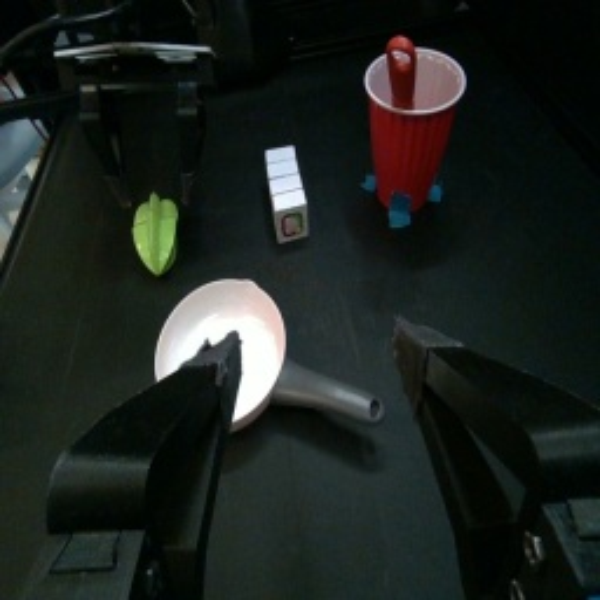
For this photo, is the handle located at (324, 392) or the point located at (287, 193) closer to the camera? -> The handle.
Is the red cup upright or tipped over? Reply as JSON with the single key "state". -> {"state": "upright"}
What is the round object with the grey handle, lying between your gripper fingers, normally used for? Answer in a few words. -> Cooking or frying food
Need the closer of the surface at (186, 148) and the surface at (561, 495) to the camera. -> The surface at (561, 495).
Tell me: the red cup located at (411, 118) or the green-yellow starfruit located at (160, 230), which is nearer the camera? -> The red cup.
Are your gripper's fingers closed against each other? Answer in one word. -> No
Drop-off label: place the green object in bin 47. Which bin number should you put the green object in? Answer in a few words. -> Bin 47
